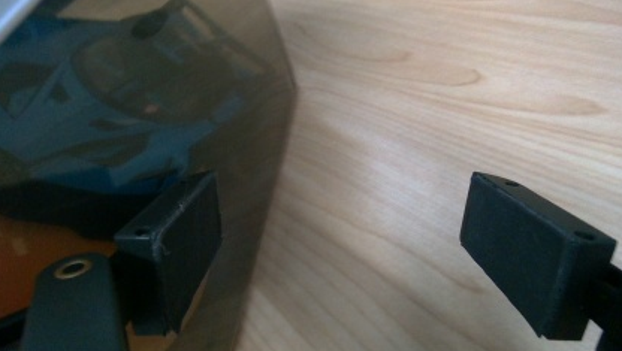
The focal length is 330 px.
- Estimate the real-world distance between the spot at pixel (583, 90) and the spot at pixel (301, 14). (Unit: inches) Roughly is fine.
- 7 in.
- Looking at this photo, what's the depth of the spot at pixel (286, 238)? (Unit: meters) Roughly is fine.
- 0.15 m.
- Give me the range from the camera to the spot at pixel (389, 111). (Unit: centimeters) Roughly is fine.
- 17 cm.
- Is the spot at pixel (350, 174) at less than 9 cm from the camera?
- No.
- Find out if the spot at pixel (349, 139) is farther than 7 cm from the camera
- Yes.
